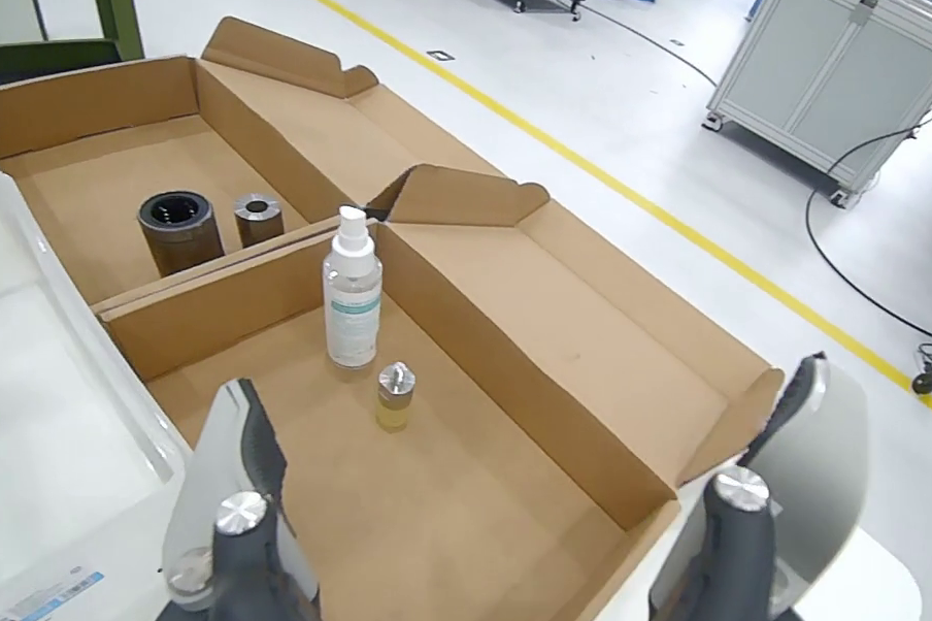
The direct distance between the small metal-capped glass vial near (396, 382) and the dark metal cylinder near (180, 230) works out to 194 millimetres.
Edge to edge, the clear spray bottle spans 39 millimetres.
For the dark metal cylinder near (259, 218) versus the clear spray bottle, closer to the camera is the clear spray bottle.
